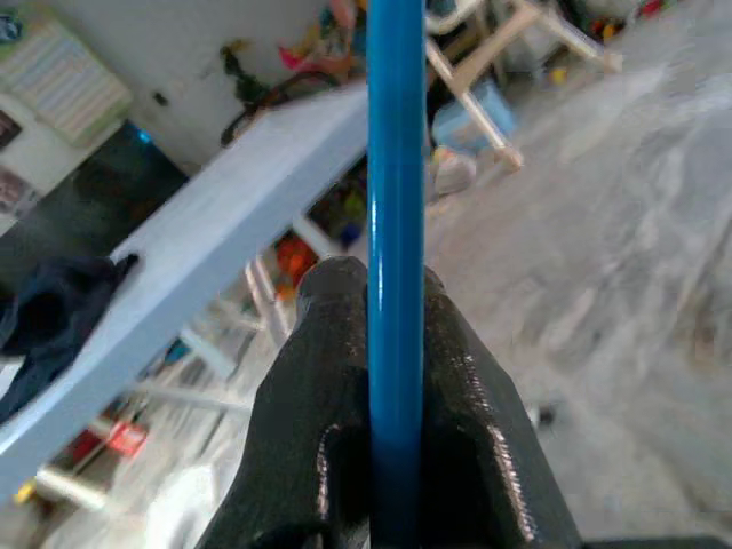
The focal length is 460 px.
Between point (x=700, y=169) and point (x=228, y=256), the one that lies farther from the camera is point (x=700, y=169).
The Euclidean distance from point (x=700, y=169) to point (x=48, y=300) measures 1.32 m.
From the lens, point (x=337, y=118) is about 0.52 m away.
